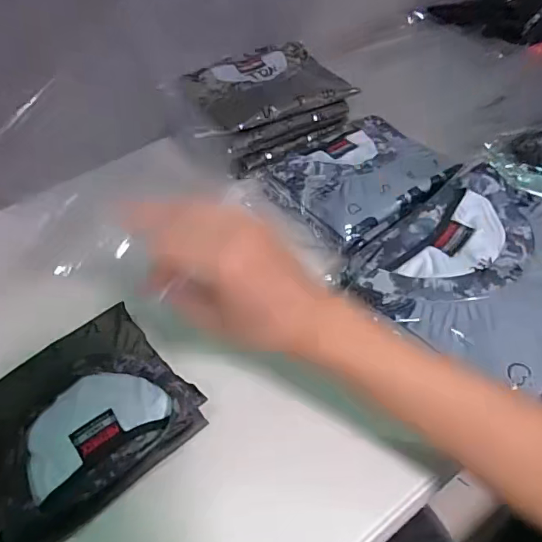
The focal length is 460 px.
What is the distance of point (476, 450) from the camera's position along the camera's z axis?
1.004 ft

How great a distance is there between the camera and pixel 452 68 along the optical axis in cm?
78.0

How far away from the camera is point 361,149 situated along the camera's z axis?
604 millimetres

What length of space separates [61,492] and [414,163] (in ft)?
1.70

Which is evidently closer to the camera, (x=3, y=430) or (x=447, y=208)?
(x=3, y=430)

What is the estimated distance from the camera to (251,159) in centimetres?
62.1

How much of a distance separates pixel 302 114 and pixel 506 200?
0.905 ft

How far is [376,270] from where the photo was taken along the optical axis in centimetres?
45.7

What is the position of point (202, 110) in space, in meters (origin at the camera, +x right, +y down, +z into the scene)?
(-0.093, -0.218, 0.624)

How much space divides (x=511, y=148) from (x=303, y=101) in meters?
0.26

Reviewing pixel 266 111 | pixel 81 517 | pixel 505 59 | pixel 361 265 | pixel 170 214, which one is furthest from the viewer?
pixel 505 59

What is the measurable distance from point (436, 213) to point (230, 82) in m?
0.35

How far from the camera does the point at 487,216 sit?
0.47m

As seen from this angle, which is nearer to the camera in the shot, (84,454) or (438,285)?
(84,454)

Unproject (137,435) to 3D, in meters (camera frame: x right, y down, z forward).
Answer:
(-0.113, 0.139, 0.391)

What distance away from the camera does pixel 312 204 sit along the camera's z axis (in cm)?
56.3

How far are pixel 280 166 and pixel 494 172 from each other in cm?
25.3

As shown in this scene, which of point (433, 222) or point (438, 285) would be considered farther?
point (433, 222)

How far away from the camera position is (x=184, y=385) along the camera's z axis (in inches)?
16.53

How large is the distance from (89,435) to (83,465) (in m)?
0.02

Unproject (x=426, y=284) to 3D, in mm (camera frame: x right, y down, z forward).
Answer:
(146, 12, 435)

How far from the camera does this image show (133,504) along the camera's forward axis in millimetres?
388

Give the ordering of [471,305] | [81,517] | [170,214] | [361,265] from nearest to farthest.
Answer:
[170,214] → [81,517] → [471,305] → [361,265]
